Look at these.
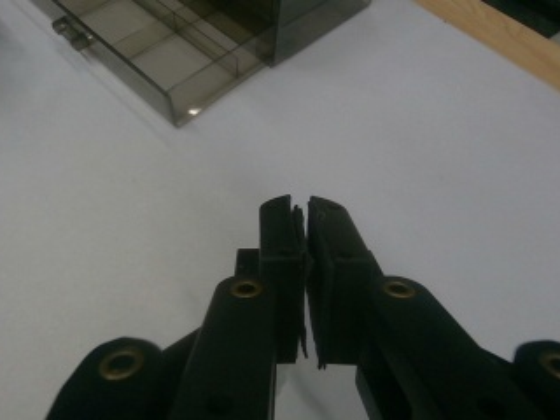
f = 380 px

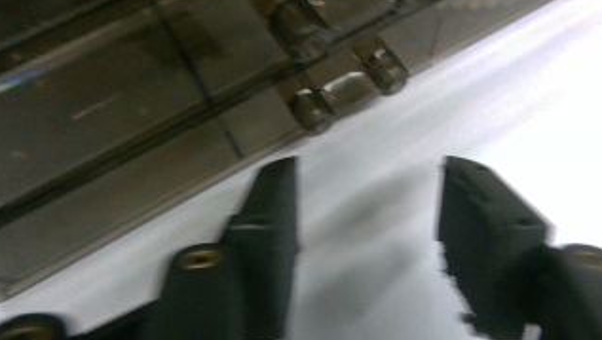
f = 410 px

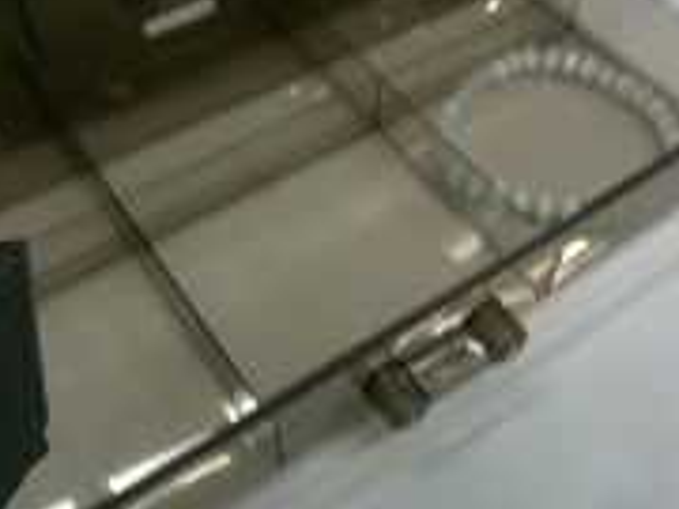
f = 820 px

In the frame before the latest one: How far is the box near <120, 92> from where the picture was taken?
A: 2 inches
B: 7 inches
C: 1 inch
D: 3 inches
D: 3 inches
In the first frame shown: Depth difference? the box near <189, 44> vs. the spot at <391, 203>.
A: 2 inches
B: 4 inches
A: 2 inches
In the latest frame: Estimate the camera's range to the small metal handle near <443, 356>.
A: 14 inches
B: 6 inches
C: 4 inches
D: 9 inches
B: 6 inches
